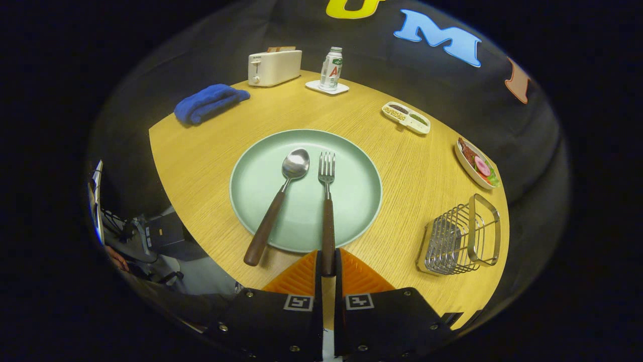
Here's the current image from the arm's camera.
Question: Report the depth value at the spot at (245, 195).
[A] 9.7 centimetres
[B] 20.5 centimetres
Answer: [B]

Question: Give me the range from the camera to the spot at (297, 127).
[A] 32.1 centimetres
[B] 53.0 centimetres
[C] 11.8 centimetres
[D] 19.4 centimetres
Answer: [A]

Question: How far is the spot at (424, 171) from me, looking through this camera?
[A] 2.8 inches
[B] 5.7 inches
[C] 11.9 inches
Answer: [C]

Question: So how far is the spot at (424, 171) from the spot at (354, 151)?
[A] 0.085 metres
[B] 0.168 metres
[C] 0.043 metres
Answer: [B]

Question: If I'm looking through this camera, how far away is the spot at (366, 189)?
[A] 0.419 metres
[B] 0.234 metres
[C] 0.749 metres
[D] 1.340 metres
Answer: [B]

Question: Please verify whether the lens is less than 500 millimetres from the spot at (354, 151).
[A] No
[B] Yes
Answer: [B]

